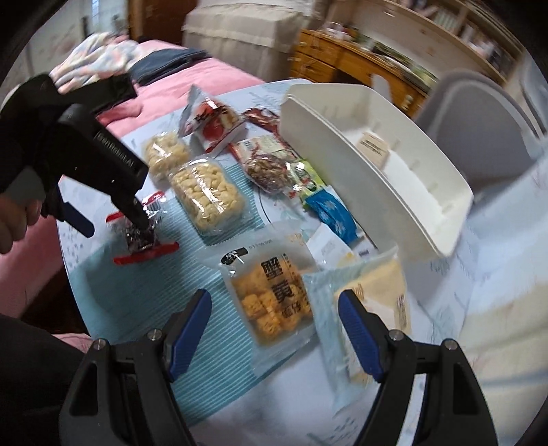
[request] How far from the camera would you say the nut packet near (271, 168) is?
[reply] It's roughly 9.9 inches from the lens.
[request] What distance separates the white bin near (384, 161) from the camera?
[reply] It's roughly 13.6 inches from the lens.
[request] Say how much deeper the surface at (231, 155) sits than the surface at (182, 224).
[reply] Approximately 2.3 inches.
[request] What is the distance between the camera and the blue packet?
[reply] Roughly 9.8 inches.
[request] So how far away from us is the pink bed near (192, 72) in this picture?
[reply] Around 25.7 inches.
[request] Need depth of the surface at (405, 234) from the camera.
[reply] Close to 8.0 inches.
